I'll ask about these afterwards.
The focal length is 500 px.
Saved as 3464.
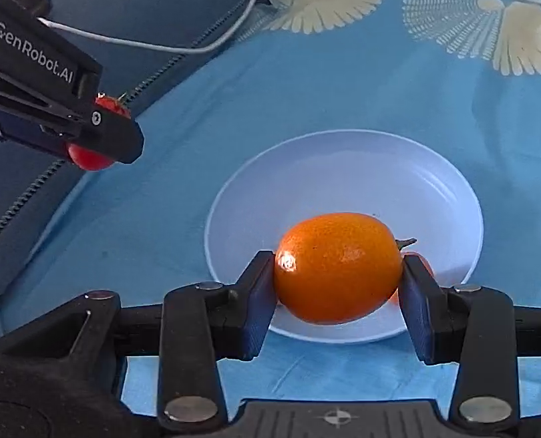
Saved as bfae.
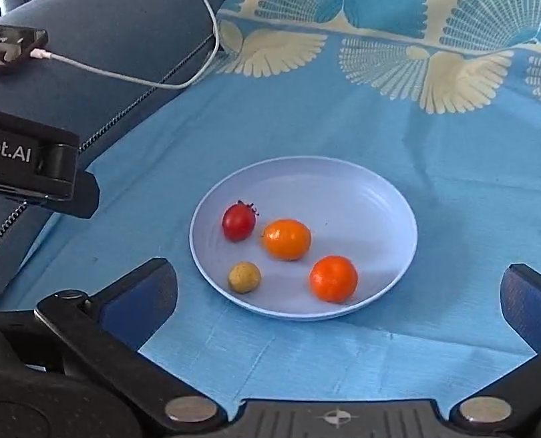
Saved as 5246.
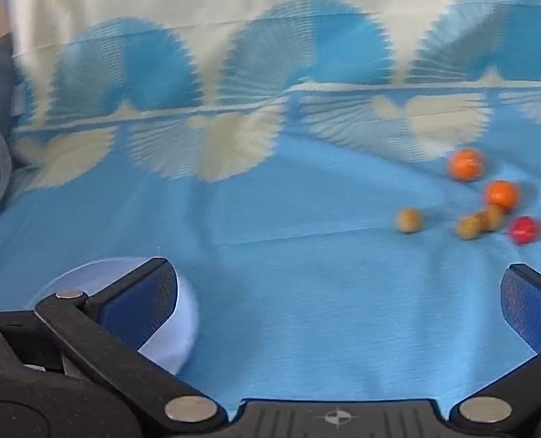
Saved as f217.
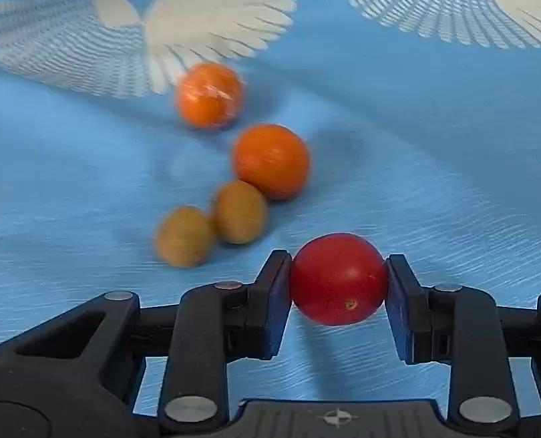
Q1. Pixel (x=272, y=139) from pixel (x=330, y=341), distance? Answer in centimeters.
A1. About 9.4cm.

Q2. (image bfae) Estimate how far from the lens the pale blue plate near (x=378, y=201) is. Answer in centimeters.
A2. About 45.4cm.

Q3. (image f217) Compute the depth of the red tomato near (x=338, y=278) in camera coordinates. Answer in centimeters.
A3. About 12.4cm.

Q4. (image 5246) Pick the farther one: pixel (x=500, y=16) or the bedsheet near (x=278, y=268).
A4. Pixel (x=500, y=16).

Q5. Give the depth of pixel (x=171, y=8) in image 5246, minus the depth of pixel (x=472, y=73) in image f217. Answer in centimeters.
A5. 37.9cm.

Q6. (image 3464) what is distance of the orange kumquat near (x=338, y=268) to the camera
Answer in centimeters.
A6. About 11.8cm.

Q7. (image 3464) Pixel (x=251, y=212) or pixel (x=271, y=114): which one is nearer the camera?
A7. Pixel (x=251, y=212).

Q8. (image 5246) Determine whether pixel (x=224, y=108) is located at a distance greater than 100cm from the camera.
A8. No.

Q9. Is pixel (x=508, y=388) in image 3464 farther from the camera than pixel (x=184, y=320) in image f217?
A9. No.

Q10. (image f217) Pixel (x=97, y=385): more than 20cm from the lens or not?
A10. No.

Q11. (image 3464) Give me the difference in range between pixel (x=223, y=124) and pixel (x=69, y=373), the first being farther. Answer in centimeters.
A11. About 40.3cm.

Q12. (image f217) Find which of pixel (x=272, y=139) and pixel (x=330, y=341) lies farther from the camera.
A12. Pixel (x=272, y=139).

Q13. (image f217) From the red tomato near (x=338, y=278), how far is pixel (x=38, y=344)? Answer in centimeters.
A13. About 7.3cm.

